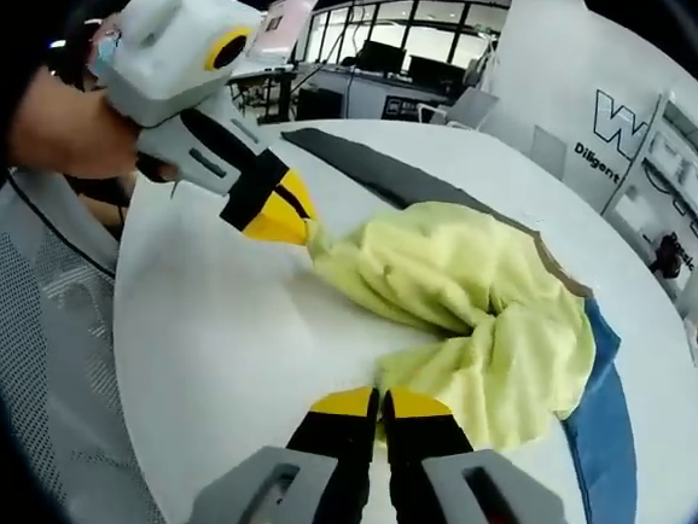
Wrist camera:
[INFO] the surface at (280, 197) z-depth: 6 inches.
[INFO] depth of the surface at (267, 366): 6 inches.
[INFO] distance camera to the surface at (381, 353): 6 inches.
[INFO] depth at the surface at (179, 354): 6 inches.
